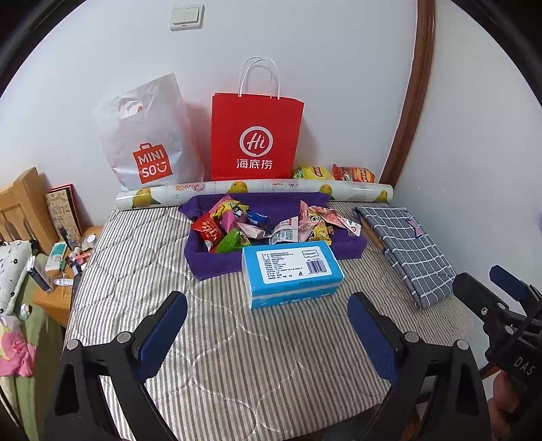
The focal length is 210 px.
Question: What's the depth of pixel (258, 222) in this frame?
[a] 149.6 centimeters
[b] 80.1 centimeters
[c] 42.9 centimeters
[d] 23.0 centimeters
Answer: [c]

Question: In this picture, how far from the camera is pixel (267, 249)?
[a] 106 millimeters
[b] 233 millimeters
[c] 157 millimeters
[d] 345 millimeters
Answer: [d]

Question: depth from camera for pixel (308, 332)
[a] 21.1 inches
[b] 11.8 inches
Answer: [b]

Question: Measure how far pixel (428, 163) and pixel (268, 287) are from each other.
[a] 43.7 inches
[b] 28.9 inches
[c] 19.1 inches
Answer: [b]

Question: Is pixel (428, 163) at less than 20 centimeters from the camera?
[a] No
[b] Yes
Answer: [a]

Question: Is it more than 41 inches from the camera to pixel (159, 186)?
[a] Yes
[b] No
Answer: [b]

